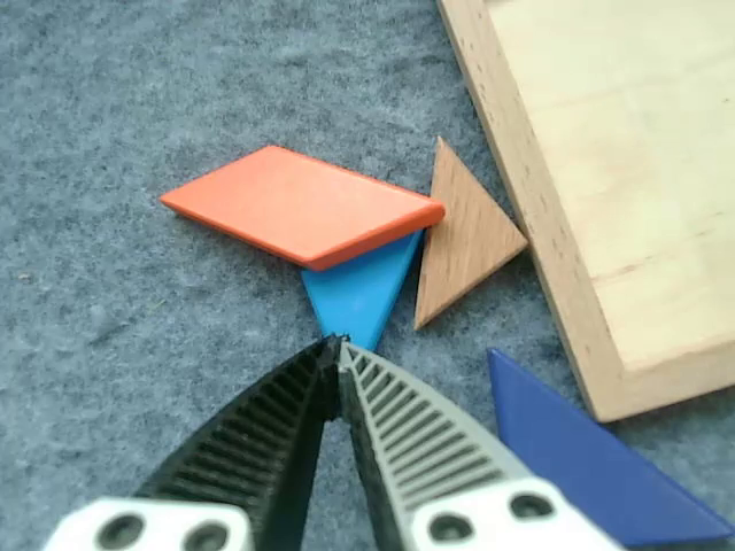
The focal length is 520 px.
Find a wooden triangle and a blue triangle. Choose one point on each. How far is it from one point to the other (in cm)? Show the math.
Wooden triangle: at (476, 238), depth ≈ 12.0 cm
Blue triangle: at (634, 502), depth ≈ 10.8 cm
Offset in the image plane ≈ 6.3 cm
Depth offset = 12.0 - 10.8 = 1.2 cm
Distance = √(offset in the image plane² + depth offset²) = √(6.3² + 1.2²) = 6.4 cm
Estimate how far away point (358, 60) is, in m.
0.137
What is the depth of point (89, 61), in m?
0.150
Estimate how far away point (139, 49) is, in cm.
14.7
